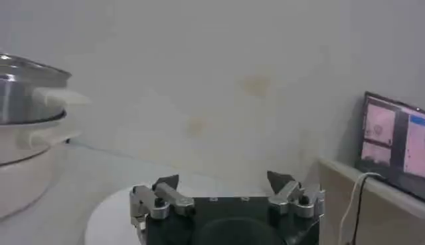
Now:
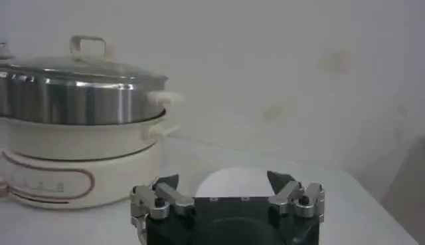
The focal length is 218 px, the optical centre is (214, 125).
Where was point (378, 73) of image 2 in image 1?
[289, 100]
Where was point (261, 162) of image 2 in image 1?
[180, 176]
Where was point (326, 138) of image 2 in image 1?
[244, 155]
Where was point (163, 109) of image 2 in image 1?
[62, 111]
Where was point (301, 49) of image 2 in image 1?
[227, 68]
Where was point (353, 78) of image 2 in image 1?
[270, 102]
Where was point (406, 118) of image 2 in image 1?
[307, 141]
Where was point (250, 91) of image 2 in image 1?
[175, 102]
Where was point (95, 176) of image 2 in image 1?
out of view
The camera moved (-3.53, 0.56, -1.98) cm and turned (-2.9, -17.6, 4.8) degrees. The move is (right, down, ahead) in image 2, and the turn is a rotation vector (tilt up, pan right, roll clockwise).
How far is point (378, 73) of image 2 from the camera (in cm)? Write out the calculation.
In image 1: (289, 100)
Lens distortion: small
Corrected for the turn = (289, 100) rotated by (2.9, 17.6, -4.8) degrees = (373, 73)
Shift in x = 373 − 378 = -5 px, too small to triangulate
Depth by eye ≈ 62.3 cm
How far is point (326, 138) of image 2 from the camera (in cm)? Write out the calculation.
In image 1: (244, 155)
Lens distortion: small
Corrected for the turn = (244, 155) rotated by (2.9, 17.6, -4.8) degrees = (319, 140)
Shift in x = 319 − 326 = -7 px, too small to triangulate
Depth by eye ≈ 68.5 cm
